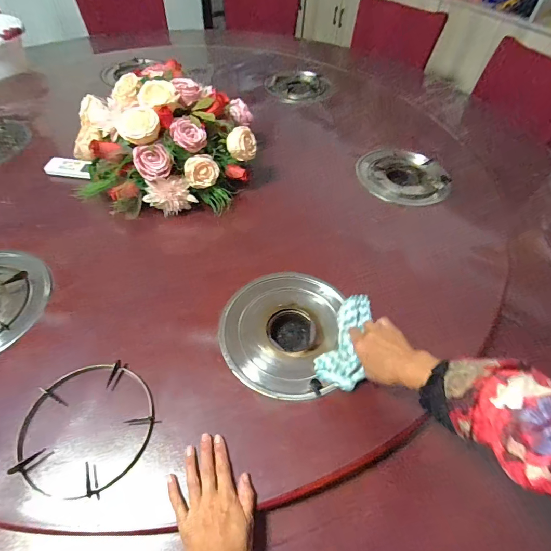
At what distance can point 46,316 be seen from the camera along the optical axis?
25.22 inches

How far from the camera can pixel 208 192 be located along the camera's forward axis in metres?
0.800

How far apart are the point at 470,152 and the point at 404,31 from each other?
0.619 m

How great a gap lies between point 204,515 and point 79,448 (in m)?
0.214

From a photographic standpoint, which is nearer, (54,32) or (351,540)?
(351,540)

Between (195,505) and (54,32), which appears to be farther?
(54,32)

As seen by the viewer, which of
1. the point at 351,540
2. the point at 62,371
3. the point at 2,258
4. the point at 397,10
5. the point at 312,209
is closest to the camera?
the point at 351,540

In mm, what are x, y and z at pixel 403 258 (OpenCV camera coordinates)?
(294, -39, 788)

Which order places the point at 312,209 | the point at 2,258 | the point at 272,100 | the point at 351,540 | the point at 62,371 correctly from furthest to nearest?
the point at 272,100 > the point at 312,209 > the point at 2,258 > the point at 62,371 > the point at 351,540

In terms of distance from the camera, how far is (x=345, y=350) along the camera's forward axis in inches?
23.07

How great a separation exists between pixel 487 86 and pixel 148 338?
1.606 meters

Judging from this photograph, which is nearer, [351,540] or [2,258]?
[351,540]

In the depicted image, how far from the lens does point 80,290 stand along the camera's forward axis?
69.0cm

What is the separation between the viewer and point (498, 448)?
0.349m

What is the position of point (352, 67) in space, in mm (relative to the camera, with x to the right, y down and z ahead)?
(401, -1089, 1792)

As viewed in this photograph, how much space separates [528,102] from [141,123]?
140.1 centimetres

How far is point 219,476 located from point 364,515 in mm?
225

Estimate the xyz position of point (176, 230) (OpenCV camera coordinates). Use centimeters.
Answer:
(-24.7, -11.4, 85.5)

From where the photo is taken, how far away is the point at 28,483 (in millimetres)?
472

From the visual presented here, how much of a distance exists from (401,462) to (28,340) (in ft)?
2.171

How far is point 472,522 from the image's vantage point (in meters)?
0.480

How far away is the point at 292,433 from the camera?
53.6cm

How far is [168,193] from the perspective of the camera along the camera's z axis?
2.502ft
